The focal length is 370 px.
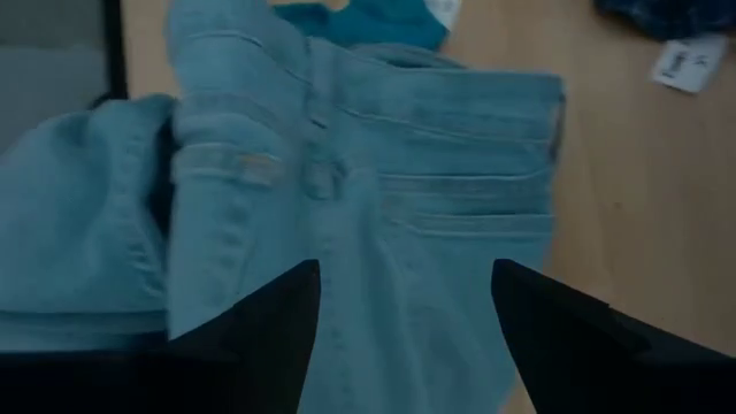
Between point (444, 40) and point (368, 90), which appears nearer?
point (368, 90)

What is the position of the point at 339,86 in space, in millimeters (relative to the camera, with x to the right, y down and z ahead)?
(-18, -76, 233)

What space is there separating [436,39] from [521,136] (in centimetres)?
12.1

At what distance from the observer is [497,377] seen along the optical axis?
22.0 cm

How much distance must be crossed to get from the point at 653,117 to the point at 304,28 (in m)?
0.296

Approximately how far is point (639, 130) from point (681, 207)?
0.223 ft

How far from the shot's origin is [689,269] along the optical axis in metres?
0.284

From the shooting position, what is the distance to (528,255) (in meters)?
0.239

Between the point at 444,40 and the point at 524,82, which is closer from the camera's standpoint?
the point at 524,82

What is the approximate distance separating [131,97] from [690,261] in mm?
496

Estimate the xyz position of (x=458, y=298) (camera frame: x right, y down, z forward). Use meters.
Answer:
(0.053, 0.053, 0.222)

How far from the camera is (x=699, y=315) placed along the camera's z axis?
0.915ft

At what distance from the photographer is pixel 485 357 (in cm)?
21.9

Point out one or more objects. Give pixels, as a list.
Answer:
- denim (380, 196)

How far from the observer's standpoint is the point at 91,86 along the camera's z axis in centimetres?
35.4

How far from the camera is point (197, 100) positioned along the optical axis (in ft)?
0.584

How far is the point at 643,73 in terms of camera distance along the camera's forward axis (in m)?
0.305
